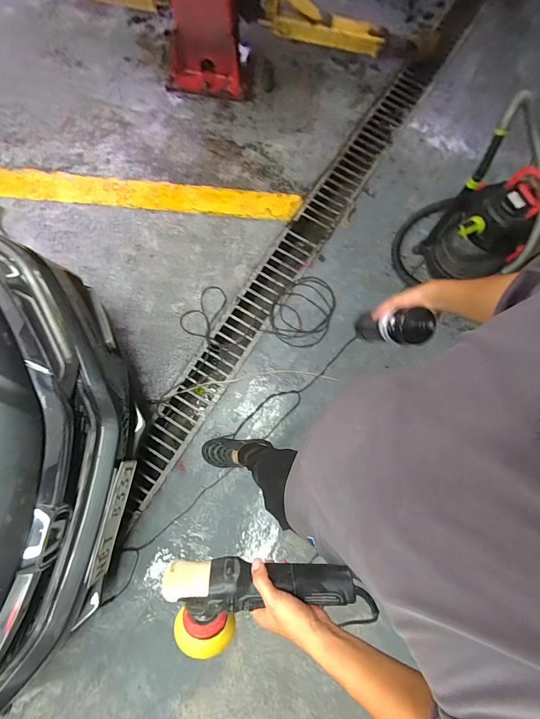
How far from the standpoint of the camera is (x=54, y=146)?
192.3 centimetres

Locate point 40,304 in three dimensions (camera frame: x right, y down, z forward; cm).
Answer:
(-68.8, -16.0, 105.8)

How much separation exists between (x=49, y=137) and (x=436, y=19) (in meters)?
2.14

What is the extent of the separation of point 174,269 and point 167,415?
722 mm

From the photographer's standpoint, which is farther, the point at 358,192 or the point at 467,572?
the point at 358,192

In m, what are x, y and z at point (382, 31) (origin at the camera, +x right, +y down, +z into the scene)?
(0.560, -1.634, 1.884)

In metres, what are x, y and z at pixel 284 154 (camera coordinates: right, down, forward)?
(0.076, -1.050, 1.896)

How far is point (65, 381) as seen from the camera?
993 millimetres

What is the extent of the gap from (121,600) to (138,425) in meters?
0.73

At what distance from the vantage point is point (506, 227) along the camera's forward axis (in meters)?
1.34

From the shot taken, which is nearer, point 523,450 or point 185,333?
point 523,450

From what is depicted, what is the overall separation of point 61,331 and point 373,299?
1263 millimetres

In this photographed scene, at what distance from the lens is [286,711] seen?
1287mm

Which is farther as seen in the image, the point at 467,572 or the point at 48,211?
the point at 48,211

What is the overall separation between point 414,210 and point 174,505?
1742mm

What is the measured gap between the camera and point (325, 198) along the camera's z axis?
1.84m

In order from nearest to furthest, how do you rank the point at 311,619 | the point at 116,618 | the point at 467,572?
the point at 467,572 < the point at 311,619 < the point at 116,618

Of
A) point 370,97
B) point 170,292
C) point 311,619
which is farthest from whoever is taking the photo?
point 370,97

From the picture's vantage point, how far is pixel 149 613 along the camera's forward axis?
1.37 metres

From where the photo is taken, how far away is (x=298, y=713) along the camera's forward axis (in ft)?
4.24

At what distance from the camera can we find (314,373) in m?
1.61

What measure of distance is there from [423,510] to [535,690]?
4.72 inches

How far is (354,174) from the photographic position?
6.109 feet
